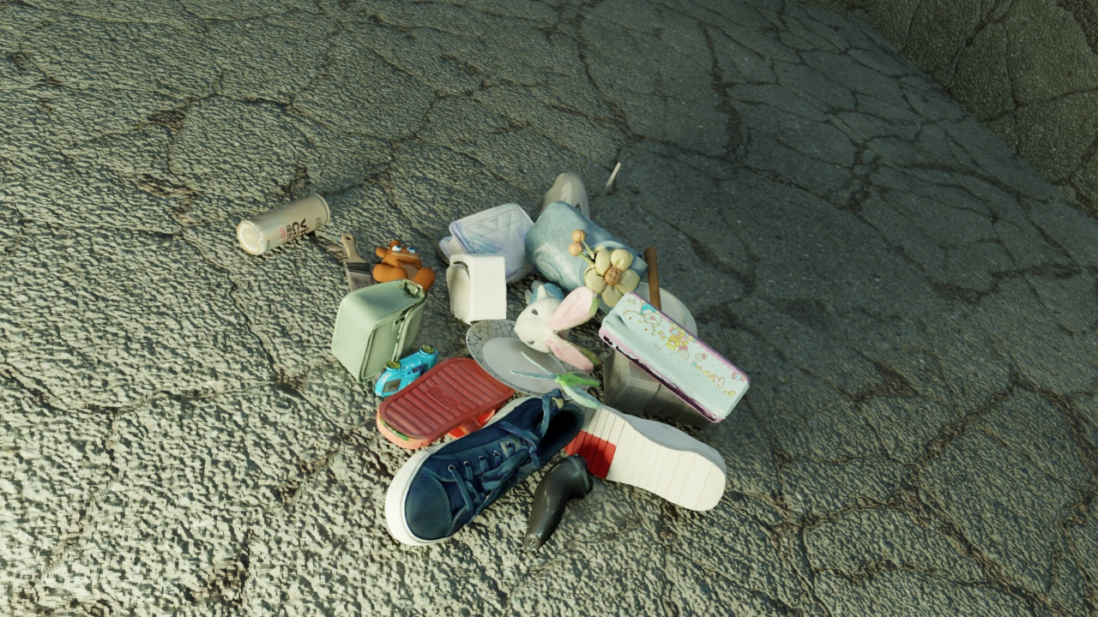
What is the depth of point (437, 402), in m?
0.975
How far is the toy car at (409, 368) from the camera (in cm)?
103.8
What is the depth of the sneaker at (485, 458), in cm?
90.9
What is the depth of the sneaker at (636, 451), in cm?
106.2
